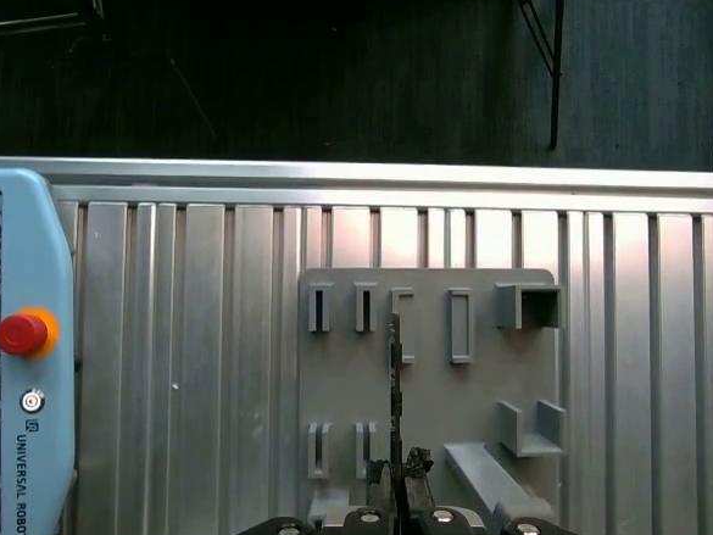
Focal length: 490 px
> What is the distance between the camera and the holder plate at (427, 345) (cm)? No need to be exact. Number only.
39
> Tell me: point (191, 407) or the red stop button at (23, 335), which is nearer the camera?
red stop button at (23, 335)
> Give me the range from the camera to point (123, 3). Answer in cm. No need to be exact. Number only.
126
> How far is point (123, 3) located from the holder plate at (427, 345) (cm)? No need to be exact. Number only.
132
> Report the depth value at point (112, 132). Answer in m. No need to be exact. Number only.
1.23
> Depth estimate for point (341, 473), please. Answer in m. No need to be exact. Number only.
0.38
